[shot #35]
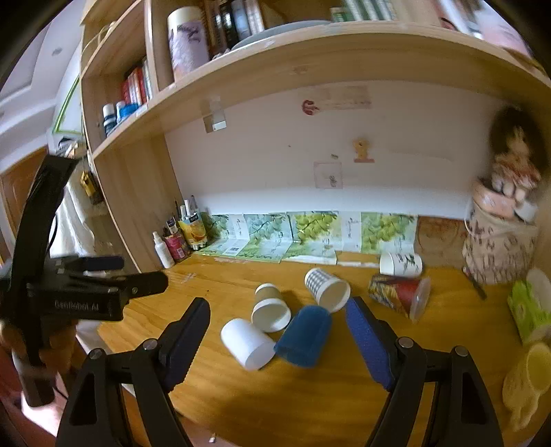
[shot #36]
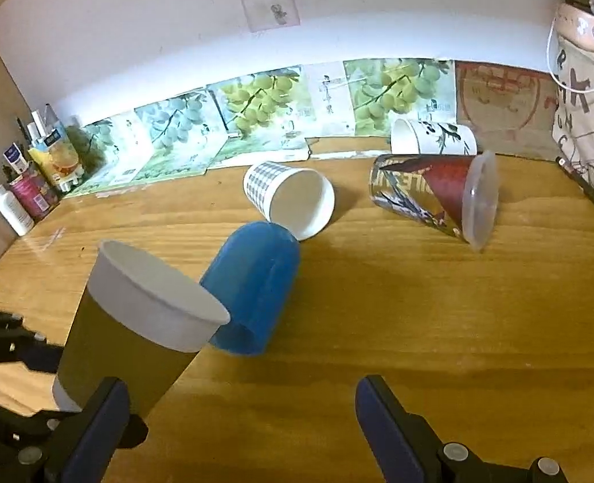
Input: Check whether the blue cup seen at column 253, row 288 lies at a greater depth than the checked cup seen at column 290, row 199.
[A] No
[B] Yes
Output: [A] No
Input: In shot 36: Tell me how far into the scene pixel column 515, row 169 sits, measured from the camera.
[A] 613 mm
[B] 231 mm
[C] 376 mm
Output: [C] 376 mm
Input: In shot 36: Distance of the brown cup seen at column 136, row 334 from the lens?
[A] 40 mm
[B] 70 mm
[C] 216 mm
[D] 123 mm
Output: [D] 123 mm
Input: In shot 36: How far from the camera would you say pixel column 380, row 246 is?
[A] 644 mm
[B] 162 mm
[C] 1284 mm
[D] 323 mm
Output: [D] 323 mm
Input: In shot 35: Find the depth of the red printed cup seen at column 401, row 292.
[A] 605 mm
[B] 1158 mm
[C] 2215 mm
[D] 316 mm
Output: [D] 316 mm
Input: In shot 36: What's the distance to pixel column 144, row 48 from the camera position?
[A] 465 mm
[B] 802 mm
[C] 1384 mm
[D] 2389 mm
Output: [A] 465 mm
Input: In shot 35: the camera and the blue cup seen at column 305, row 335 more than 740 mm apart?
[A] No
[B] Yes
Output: [A] No
